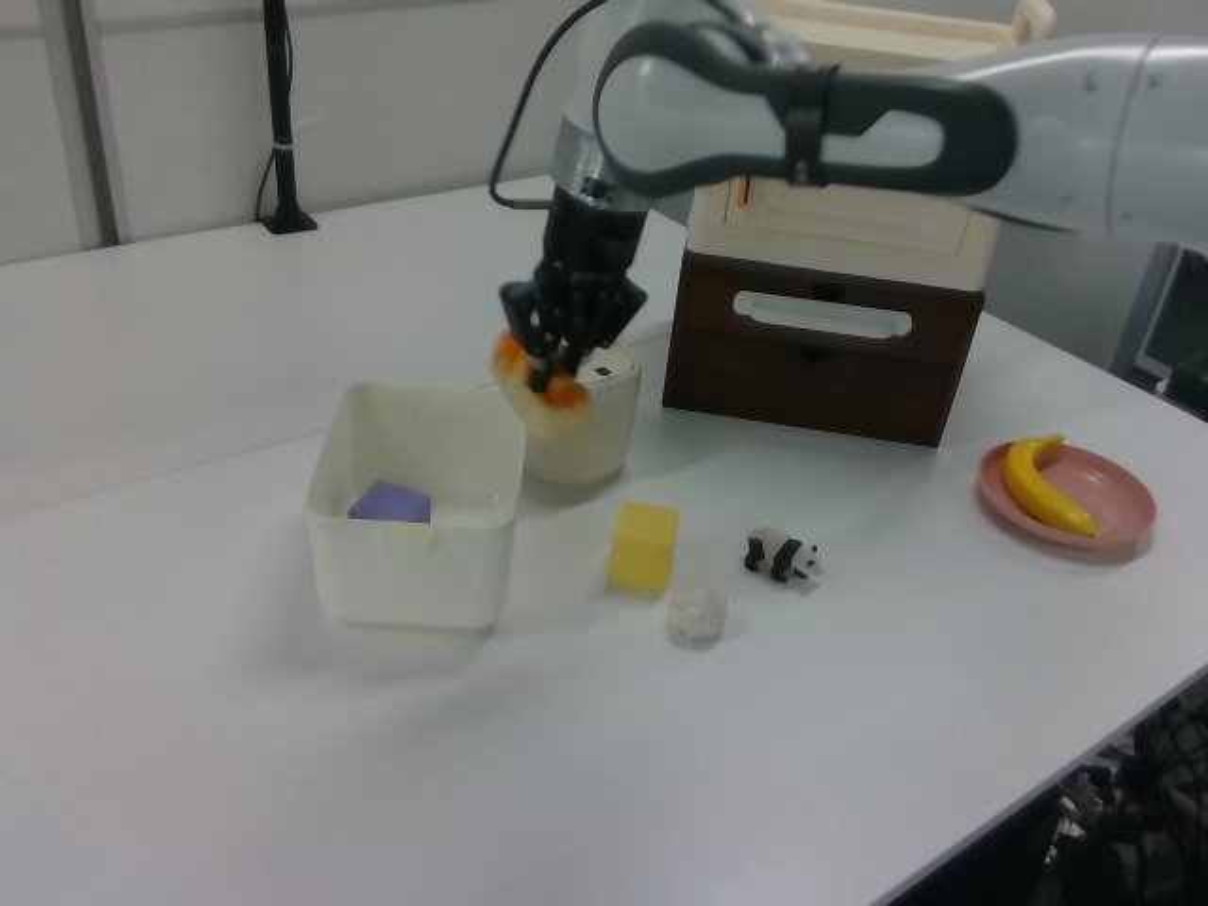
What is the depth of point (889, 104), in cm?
62.8
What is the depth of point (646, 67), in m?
0.68
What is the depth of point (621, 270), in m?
0.88
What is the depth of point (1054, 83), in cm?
61.6
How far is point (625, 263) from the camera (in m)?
0.88
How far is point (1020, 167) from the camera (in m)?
0.62
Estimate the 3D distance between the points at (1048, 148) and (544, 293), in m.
0.40
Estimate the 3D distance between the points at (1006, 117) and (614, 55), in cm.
23.5
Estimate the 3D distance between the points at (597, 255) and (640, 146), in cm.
17.6
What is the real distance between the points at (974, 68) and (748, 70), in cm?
12.5
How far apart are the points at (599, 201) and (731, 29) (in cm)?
15.7
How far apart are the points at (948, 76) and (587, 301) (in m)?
0.36
